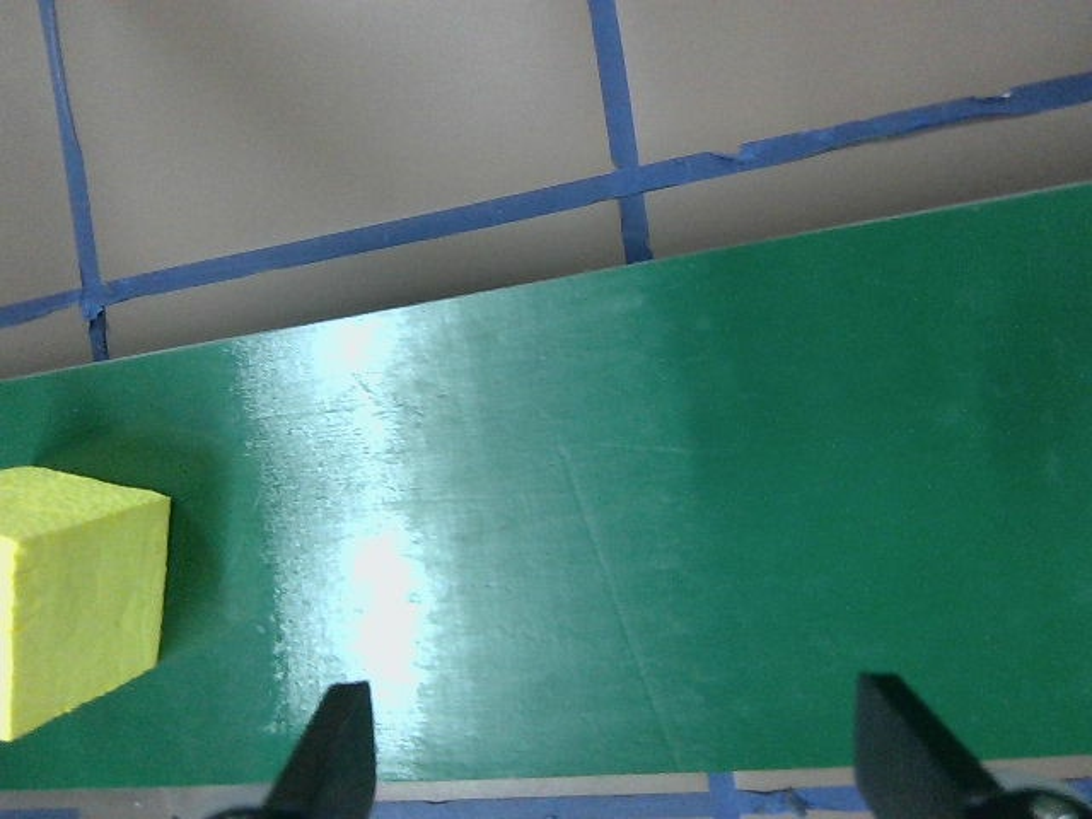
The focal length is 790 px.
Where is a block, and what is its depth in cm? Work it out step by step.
Location: (81, 538)
Opposite edges: (85, 478), (85, 700)
Size in pixels = 700 - 478 = 222 px
Real size ~ 7.5 cm
Depth = focal length * real size / size in pixels = 790 * 7.5 / 222 = 26.7 cm
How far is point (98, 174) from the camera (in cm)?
35.1
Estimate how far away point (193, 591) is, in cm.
27.7
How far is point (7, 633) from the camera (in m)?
0.229
